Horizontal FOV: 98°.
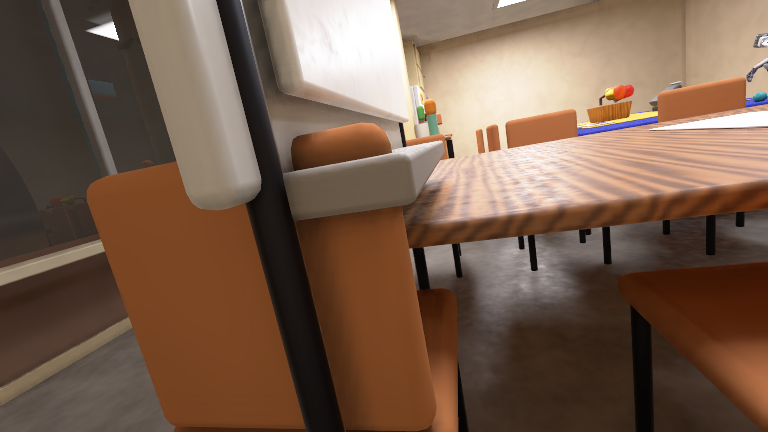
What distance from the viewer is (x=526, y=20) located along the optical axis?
23.802 feet

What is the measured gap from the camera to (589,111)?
345.5 cm

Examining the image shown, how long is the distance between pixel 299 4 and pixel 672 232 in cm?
274.7

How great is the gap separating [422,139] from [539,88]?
6.48 meters

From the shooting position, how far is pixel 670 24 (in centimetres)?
676.6

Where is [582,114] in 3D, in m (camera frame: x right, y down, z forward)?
(4.425, -2.263, 7.446)

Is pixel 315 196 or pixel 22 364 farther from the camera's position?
pixel 22 364

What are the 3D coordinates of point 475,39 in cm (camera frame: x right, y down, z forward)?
(206.5, -398.2, 753.7)

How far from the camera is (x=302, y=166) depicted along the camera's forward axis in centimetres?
37.8

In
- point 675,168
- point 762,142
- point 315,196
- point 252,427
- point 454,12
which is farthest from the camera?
point 454,12

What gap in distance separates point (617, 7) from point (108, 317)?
31.178 feet

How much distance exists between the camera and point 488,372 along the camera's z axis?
4.100 ft

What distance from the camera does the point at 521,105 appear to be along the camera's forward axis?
7653 millimetres

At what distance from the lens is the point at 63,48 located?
188.6 centimetres

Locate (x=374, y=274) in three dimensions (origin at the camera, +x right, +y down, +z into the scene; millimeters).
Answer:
(-11, 68, 391)

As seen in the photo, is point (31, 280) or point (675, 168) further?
point (31, 280)

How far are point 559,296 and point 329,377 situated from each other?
1.63 meters

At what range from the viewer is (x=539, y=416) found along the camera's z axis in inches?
40.30

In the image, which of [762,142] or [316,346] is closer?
[316,346]

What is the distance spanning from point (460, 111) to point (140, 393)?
7.79 m

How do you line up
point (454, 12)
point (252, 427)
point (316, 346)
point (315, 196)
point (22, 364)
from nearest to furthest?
point (315, 196)
point (316, 346)
point (252, 427)
point (22, 364)
point (454, 12)

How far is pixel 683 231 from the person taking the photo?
2.19 m

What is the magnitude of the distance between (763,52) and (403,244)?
796.4 centimetres
